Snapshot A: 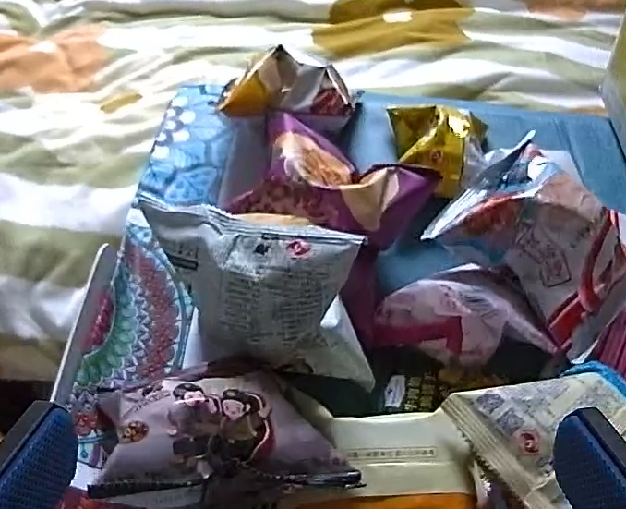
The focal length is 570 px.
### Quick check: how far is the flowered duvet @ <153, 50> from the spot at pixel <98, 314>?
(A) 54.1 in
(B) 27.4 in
B

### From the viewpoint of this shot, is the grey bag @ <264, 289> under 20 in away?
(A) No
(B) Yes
B

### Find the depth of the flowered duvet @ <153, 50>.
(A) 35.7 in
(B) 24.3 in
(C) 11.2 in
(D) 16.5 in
A

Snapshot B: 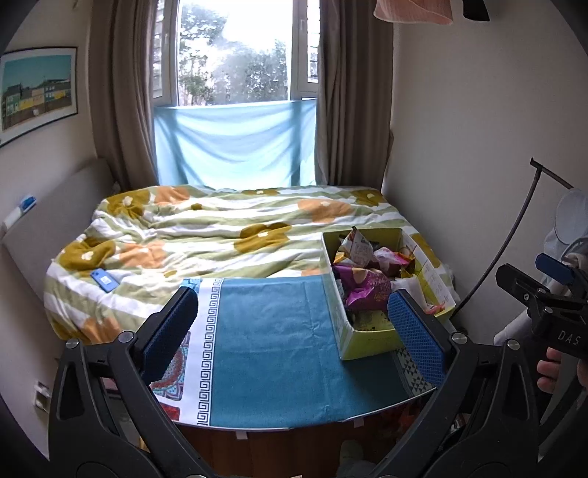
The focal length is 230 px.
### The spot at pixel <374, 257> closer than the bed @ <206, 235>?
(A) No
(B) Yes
B

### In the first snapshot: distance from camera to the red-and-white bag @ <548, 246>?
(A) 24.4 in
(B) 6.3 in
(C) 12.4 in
C

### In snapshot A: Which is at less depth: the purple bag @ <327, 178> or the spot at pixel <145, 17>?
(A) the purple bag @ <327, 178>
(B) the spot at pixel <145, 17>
A

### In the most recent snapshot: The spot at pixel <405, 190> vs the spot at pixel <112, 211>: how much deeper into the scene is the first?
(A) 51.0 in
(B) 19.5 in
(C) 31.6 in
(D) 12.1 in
D

